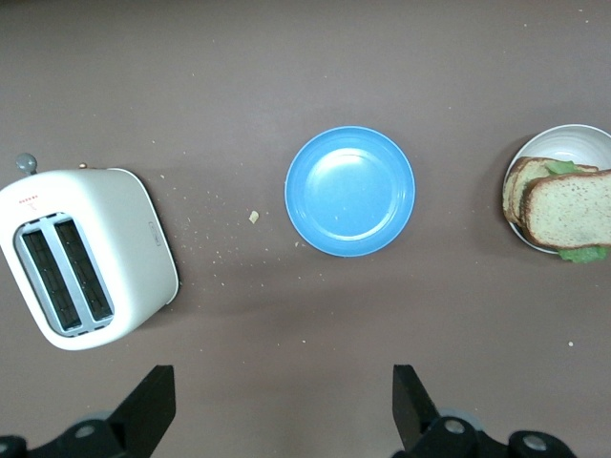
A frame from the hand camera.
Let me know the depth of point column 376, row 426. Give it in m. 0.646
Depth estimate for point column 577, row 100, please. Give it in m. 0.562
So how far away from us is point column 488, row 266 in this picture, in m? 0.602
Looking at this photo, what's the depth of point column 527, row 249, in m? 0.598
